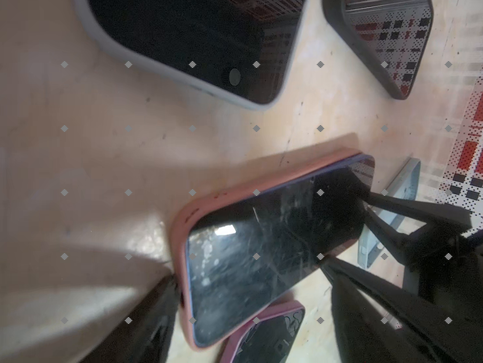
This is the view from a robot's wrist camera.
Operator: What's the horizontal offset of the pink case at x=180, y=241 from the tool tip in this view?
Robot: left by 2.8 cm
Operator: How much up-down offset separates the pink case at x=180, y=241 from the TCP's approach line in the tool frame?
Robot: up by 2.3 cm
